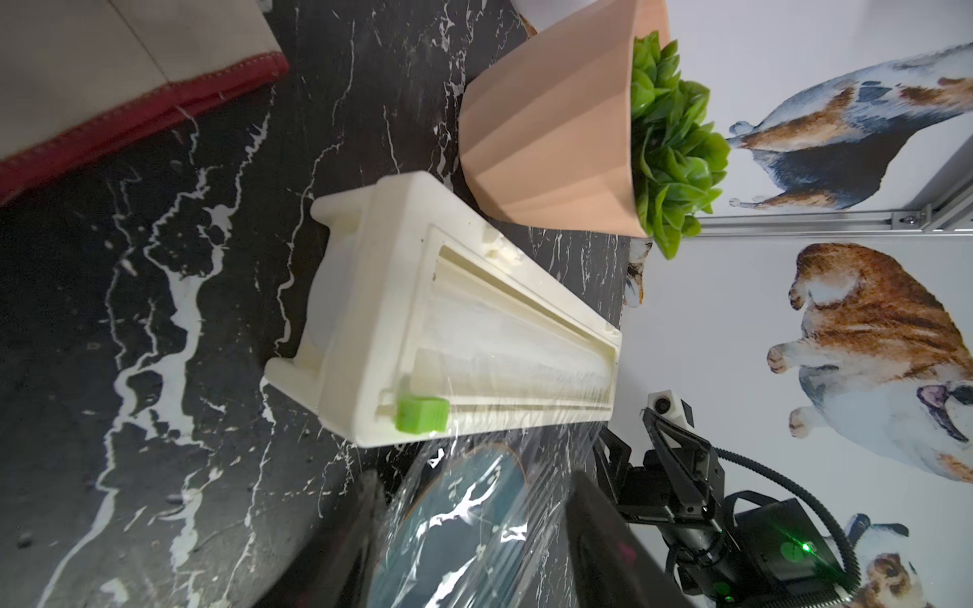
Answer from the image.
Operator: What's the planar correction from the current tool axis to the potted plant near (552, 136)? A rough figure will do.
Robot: 0.04 metres to the right, 0.08 metres up
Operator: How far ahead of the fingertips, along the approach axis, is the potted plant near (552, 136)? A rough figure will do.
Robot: around 0.14 metres
